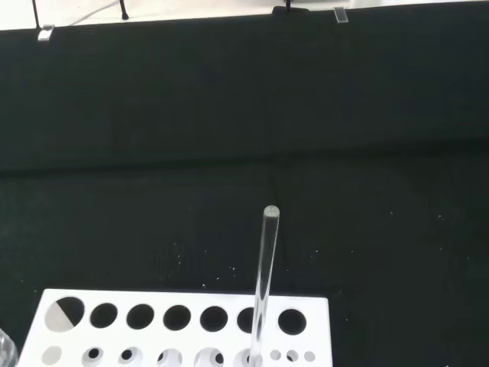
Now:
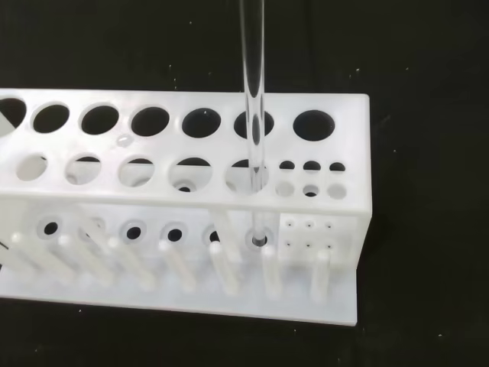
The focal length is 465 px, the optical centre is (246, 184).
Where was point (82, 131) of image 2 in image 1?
[128, 326]
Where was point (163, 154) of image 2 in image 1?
[189, 346]
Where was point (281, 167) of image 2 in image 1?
[271, 355]
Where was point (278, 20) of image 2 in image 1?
[255, 206]
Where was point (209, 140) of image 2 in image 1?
[221, 333]
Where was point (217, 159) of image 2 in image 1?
[227, 349]
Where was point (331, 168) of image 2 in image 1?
[305, 356]
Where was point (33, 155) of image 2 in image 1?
[93, 347]
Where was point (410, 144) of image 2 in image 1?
[357, 313]
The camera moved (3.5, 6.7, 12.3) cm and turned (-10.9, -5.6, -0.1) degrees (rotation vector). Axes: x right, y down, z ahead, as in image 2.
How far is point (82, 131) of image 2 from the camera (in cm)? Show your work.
Same point in image 1: (128, 326)
Lens distortion: small
With the camera's turn undone = (128, 326) rotated by (10.9, 5.6, 0.1) degrees = (179, 232)
Disparity in y = 232 - 131 = 101 px
Pixels from centre = 232 - 184 = 48 px
Depth = (focal length · move down - pixels from centre · move ahead) / disparity = (465 · 6.7 - 48 · 12.3) / 101 = (3115.5 - 590.4) / 101 = 2525.1 / 101 = 25.0 cm
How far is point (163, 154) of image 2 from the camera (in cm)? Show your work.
Same point in image 1: (189, 346)
Lens distortion: small
With the camera's turn undone = (189, 346) rotated by (10.9, 5.6, 0.1) degrees = (236, 251)
Disparity in y = 251 - 154 = 97 px
Pixels from centre = 251 - 184 = 67 px
Depth = (focal length · move down - pixels from centre · move ahead) / disparity = (465 · 6.7 - 67 · 12.3) / 97 = (3115.5 - 824.1) / 97 = 2291.4 / 97 = 23.6 cm
